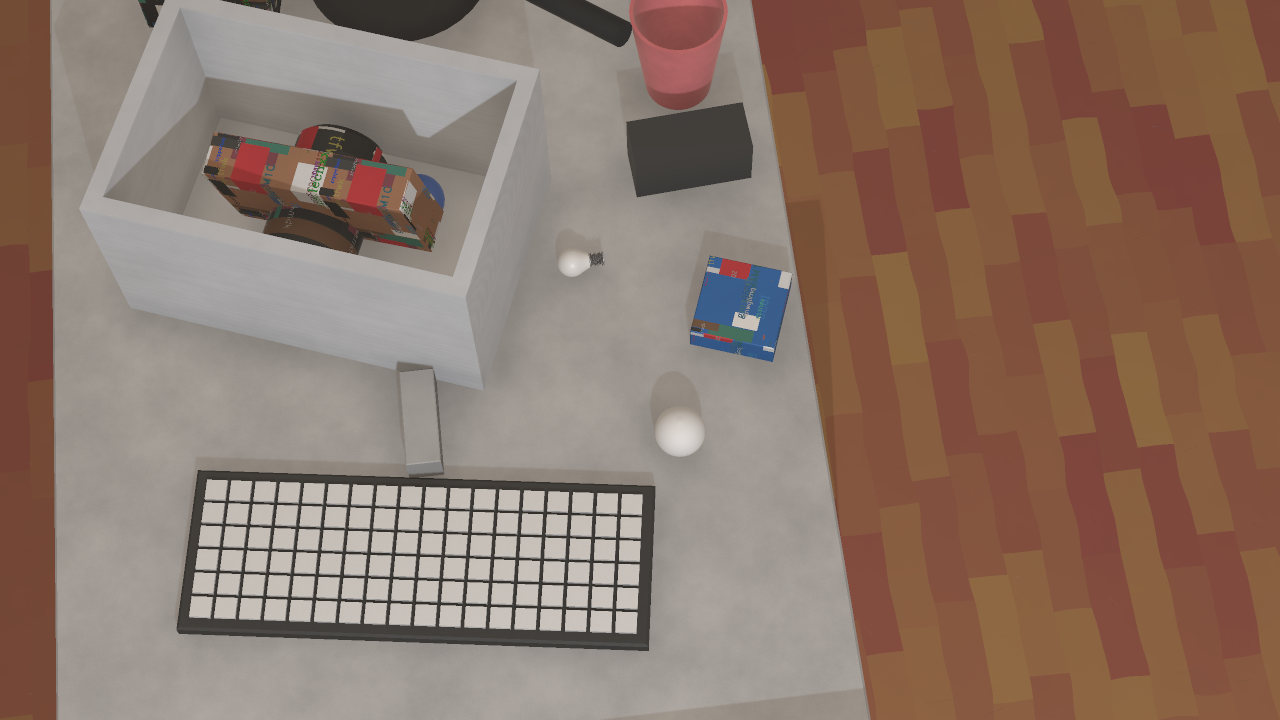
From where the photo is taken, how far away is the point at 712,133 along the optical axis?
179.1 cm

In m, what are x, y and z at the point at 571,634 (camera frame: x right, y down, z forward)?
(-0.052, 0.207, 1.657)

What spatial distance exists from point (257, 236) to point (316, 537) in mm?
239

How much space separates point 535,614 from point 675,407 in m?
0.195

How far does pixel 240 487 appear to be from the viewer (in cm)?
170.7

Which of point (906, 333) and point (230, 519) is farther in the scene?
point (906, 333)

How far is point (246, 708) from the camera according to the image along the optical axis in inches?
65.02

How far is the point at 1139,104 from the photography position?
2.625m

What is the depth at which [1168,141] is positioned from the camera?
260.4 cm

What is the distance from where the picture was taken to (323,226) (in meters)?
1.733

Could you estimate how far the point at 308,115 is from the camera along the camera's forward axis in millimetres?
1816

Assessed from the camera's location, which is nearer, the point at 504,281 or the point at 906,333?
the point at 504,281

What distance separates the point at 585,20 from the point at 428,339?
0.291 m

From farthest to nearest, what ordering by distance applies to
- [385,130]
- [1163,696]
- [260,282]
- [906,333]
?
[906,333], [1163,696], [385,130], [260,282]

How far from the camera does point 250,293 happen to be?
169.9 cm

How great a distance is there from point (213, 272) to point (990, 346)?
3.585 feet

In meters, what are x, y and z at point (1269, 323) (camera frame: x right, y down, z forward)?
(0.717, -0.042, 2.504)
